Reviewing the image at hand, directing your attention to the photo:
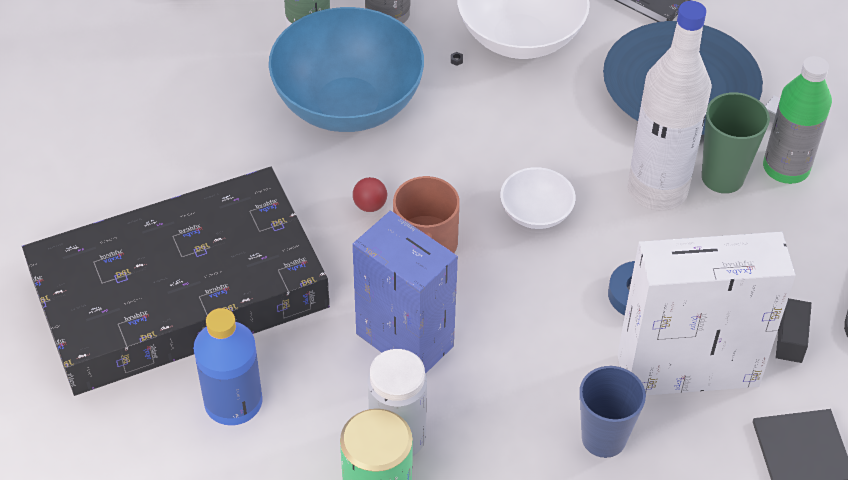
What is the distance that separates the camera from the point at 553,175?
6.332 ft

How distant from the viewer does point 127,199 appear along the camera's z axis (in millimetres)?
1933

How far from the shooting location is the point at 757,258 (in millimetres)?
1619

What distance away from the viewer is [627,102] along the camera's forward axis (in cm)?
202.3

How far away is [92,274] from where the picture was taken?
5.866ft

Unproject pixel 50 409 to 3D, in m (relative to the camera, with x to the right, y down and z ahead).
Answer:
(-0.416, 0.189, 1.744)

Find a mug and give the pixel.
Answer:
(430, 208)

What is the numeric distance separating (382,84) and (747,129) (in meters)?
0.474

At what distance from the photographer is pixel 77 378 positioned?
173.3cm

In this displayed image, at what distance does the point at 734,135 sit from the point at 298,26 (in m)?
0.574

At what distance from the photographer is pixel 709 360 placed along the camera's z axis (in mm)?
1718

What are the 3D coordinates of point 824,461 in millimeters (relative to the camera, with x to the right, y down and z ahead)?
(436, 241, 1704)

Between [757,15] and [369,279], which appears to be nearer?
[369,279]

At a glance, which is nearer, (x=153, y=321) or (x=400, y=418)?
(x=400, y=418)

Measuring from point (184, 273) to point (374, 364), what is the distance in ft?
0.957

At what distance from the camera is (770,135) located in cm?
193.9

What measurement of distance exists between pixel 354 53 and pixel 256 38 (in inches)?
5.63

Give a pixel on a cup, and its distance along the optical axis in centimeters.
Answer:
(732, 140), 185.7 centimeters

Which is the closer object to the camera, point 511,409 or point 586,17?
point 511,409
